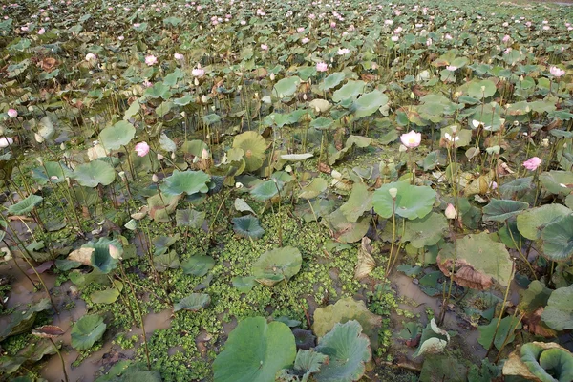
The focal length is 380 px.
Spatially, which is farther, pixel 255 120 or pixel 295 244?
pixel 255 120

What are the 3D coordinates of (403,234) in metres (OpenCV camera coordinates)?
(0.59, 0.22, 1.89)

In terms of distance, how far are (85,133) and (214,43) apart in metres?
2.85

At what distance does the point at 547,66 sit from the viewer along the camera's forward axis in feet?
13.5

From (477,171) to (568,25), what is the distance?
16.1 ft

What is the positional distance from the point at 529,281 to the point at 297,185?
4.69 feet

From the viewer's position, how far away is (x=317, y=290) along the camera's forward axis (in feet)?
6.23

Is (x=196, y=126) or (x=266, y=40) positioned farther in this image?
(x=266, y=40)

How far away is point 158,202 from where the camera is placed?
7.27 ft

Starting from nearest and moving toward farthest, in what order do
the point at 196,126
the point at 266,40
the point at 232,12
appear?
the point at 196,126, the point at 266,40, the point at 232,12

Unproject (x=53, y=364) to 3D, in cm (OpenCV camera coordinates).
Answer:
(-97, 72, 156)

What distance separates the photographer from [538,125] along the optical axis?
271cm

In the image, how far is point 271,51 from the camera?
493 cm

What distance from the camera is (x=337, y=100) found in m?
3.13

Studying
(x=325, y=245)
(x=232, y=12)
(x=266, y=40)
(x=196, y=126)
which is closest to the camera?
(x=325, y=245)

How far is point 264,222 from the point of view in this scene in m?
2.34

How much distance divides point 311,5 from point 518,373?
8.83m

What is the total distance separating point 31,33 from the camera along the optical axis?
5.83 meters

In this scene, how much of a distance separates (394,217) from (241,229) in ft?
2.79

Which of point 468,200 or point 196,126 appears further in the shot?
point 196,126

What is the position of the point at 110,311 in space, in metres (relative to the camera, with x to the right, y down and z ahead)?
(-0.83, 0.57, 1.77)

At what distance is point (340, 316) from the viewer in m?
1.58

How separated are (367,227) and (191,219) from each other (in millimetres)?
978
